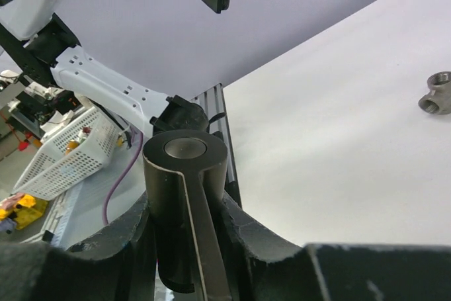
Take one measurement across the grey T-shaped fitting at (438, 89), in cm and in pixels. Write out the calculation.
Physical span ≈ 4.8 cm
Opposite edges: (438, 73), (438, 114)
Span in pixels = 114 - 73 = 41 px
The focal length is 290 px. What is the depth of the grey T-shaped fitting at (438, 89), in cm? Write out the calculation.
Depth = focal length · physical span / span in pixels = 290 · 4.8 / 41 = 34.0 cm
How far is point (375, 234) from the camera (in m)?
0.30
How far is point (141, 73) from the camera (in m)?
0.74
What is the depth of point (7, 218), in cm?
276.2
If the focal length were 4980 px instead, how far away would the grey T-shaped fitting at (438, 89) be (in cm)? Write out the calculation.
Depth = focal length · physical span / span in pixels = 4980 · 4.8 / 41 = 583.0 cm
